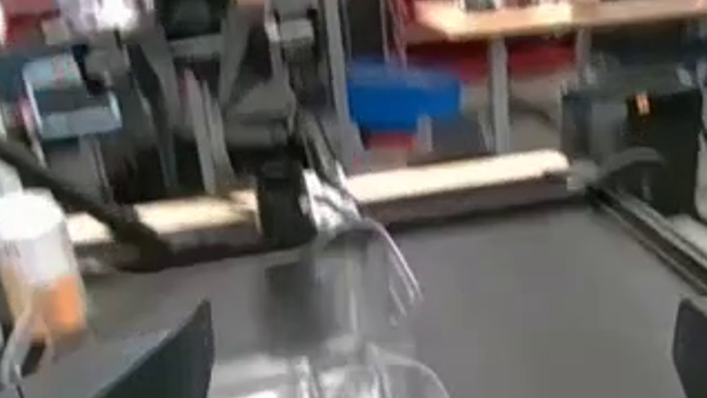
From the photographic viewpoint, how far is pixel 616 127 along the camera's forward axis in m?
2.01

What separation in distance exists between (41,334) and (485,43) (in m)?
2.17

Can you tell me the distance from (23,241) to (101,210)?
15.1 cm

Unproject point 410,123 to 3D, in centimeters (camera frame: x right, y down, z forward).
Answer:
(17.5, -23.0, 220.7)

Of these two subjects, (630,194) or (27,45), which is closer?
(630,194)

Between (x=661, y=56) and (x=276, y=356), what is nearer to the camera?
(x=276, y=356)

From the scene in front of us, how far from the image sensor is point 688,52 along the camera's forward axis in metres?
2.56

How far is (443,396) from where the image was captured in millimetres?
514

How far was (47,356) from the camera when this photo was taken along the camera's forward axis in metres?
0.62

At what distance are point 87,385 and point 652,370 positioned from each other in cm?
51.6

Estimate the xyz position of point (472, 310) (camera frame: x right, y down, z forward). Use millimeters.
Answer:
(102, 95, 616)

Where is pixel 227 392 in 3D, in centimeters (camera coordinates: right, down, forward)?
(-9.4, 14.6, 54.7)

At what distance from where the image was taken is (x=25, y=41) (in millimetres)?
2193

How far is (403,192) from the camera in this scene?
0.83m

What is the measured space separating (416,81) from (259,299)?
5.415 ft

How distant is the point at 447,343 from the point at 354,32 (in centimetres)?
246.2

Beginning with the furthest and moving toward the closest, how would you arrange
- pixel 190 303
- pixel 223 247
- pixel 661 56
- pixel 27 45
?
pixel 661 56 → pixel 27 45 → pixel 223 247 → pixel 190 303

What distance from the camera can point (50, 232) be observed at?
0.61m

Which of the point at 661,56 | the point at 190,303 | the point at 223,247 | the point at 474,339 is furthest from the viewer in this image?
the point at 661,56

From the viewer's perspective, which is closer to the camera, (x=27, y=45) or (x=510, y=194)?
(x=510, y=194)

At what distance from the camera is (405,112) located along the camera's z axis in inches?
86.45

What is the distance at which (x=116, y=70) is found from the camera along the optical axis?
0.54m

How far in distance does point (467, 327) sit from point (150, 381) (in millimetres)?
526
